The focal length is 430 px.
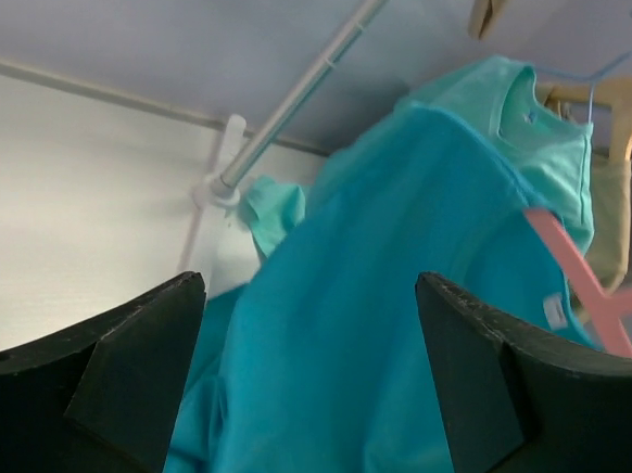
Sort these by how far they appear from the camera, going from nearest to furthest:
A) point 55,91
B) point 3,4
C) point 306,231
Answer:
point 306,231
point 3,4
point 55,91

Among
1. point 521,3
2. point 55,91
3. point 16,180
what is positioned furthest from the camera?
point 521,3

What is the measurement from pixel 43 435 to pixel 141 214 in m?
0.47

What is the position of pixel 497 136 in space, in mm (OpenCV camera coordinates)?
(244, -135, 560)

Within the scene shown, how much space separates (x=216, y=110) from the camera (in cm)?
70.4

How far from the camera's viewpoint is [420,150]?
351mm

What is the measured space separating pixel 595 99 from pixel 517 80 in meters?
0.10

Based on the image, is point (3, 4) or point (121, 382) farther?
point (3, 4)

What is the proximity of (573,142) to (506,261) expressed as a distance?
0.810 ft

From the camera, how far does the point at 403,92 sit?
2.708 feet

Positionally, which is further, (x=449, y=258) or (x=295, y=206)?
(x=295, y=206)

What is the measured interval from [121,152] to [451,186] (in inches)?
16.46

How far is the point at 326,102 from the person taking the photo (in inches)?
30.60

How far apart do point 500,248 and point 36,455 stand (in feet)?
1.01

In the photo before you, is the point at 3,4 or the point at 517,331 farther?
the point at 3,4

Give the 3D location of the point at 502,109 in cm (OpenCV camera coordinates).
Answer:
(26.3, -18.0, 58.8)

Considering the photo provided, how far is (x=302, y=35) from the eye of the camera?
640mm

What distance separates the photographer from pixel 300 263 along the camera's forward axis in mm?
397

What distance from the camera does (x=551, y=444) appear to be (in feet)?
0.21

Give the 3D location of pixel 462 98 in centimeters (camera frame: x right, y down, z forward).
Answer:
(22.5, -21.4, 64.6)

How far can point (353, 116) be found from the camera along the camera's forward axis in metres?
0.84

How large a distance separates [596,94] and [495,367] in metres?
0.61

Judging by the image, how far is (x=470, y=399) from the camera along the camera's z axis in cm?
9.6
